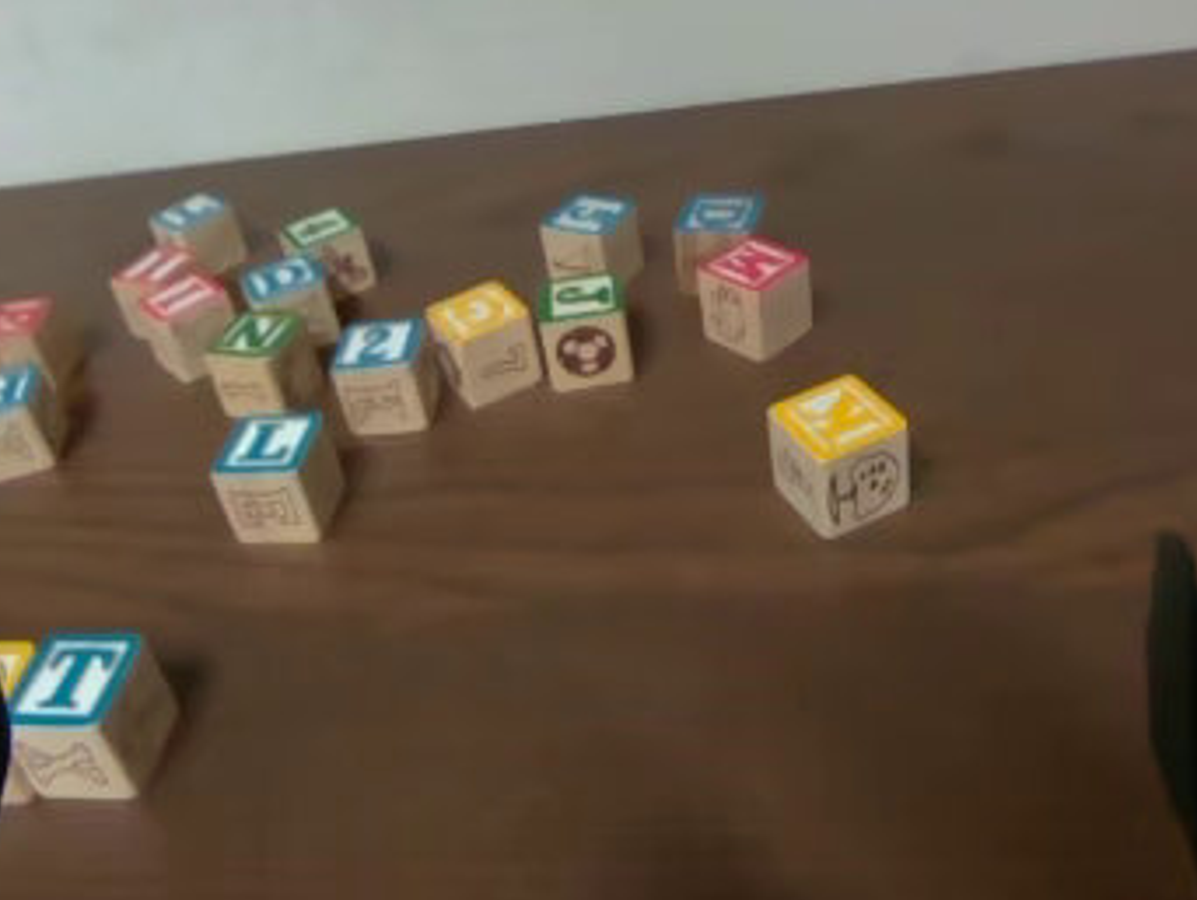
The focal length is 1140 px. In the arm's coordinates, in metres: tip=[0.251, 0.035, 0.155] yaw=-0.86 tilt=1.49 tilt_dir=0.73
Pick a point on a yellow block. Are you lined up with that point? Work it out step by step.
Yellow block: pixel (834, 414)
Spot straight below the gripper: below the image
Offset right in the image ≈ 0.060 m
Offset up in the image ≈ 0.207 m
Image right, in the arm's axes = (cos(yaw), sin(yaw)) = (cos(-0.86), sin(-0.86)) = (0.652, -0.758)
Image up, in the arm's axes = (-sin(yaw), cos(yaw)) = (0.758, 0.652)
Move = offset right · image right + offset up · image up = 0.060 · (0.652, -0.758) + 0.207 · (0.758, 0.652) = (0.196, 0.089) m
Target = tip + move = (0.251, 0.035) + (0.196, 0.089) = (0.447, 0.124) m
Length of the move = √(0.196² + 0.089²) = 0.215 m
Lined up (within 0.02 m)? 0.215 ≥ 0.02, so no
